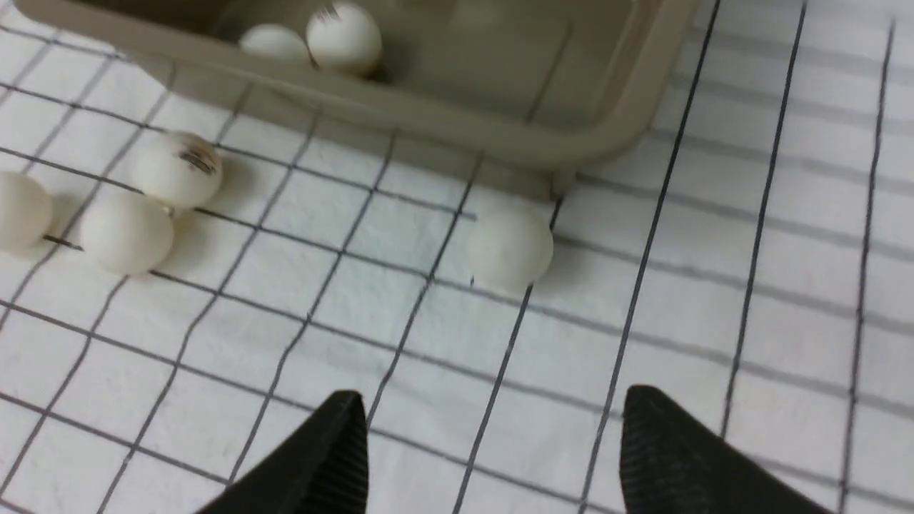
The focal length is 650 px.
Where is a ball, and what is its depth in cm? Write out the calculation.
Pixel: (128, 229)
Endpoints: (121, 274), (132, 193)
Size in pixels = sqrt((132 - 121)^2 + (274 - 193)^2) = 82 px
Physical size ≈ 3.8 cm
Distance from the camera = focal length * physical size / size in pixels = 650 * 3.8 / 82 = 30.1 cm
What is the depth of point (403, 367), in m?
0.284
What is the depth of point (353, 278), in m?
0.306
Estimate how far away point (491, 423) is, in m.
0.269
